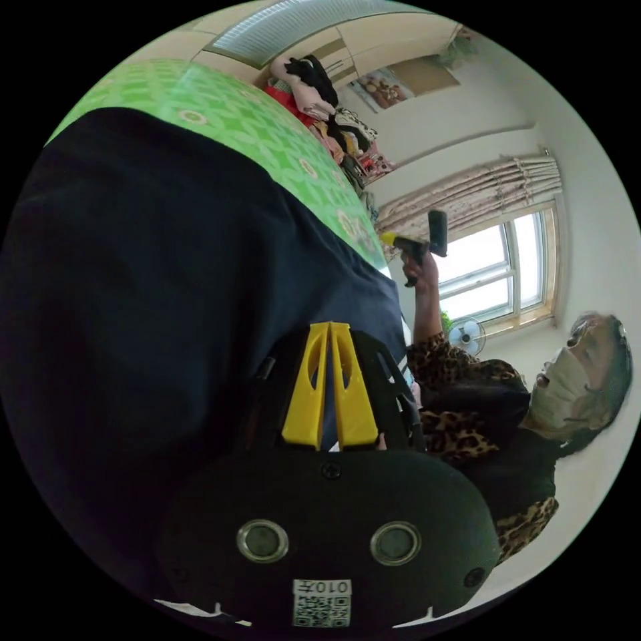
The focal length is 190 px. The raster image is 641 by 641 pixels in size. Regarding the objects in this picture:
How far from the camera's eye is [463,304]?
330.7cm

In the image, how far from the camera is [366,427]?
0.064 meters

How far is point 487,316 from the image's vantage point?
128.25 inches

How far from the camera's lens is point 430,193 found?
1703 millimetres

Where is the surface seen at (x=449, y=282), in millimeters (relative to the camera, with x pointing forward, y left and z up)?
(3173, -2532, 887)

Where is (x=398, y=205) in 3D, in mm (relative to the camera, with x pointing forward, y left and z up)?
(1962, -963, 1529)

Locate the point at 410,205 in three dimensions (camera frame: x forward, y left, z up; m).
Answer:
(1.880, -1.101, 1.498)

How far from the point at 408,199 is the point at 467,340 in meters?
2.432

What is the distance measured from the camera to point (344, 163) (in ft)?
5.051

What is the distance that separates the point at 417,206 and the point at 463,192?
0.650 meters

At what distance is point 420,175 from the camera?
1.709 meters

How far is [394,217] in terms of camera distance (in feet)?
6.685

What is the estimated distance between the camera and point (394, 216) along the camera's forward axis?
80.04 inches

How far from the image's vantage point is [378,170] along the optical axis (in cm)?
186.5
